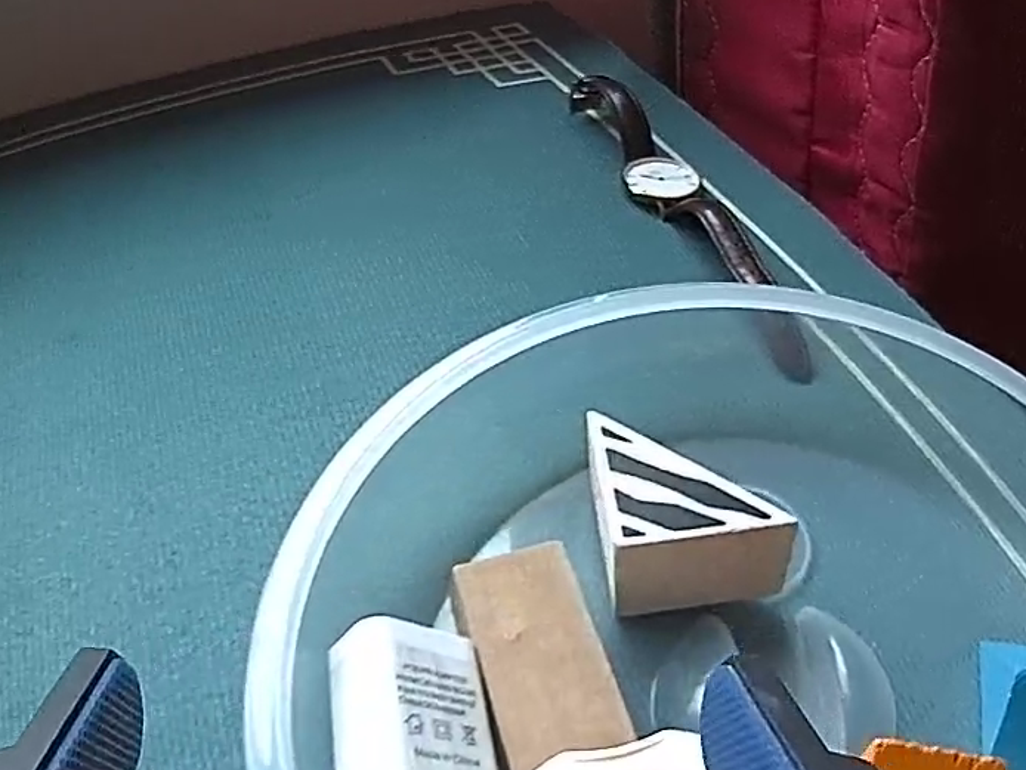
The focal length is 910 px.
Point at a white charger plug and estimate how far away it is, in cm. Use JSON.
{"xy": [416, 735], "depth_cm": 16.8}
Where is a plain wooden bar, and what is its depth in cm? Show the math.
Pixel: (541, 653)
Edge pixels: (482, 676), (598, 635)
Size in pixels = √((598 − 482)² + (676 − 635)²) = 123 px
Actual size ≈ 2.7 cm
Depth = focal length × actual size ÷ size in pixels = 910 × 2.7 ÷ 123 = 20.0 cm
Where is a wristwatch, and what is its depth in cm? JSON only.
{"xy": [660, 181], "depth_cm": 33.8}
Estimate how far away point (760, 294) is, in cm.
24.7
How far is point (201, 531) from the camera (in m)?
0.244
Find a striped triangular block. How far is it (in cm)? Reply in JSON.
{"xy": [689, 520], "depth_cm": 19.7}
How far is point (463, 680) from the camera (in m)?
0.185
